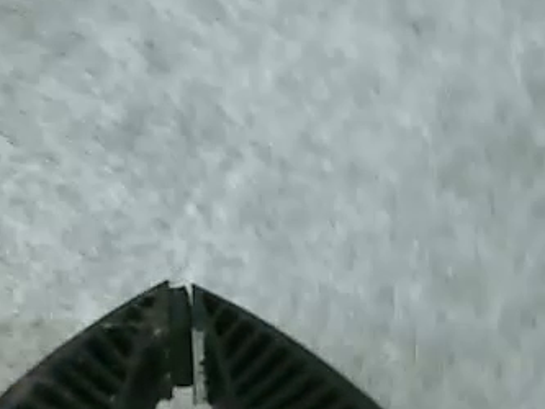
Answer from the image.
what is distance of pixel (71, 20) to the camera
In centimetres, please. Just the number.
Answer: 20.4
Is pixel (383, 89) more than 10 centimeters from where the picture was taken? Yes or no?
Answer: Yes
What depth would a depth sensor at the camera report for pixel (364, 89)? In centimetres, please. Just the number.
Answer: 22.0
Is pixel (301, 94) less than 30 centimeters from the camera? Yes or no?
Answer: Yes
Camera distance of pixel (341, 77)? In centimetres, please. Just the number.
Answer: 21.8
